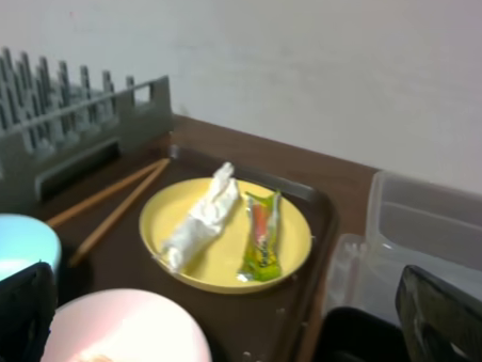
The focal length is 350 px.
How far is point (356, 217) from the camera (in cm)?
44.9
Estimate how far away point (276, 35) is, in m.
0.570
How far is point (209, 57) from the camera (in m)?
0.636
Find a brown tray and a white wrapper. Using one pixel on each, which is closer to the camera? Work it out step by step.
Brown tray: pixel (252, 324), depth ≈ 29.4 cm
White wrapper: pixel (199, 229), depth ≈ 36.6 cm
Compare the depths: 29.4 < 36.6
Answer: brown tray
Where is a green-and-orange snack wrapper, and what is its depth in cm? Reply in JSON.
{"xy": [261, 269], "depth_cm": 33.5}
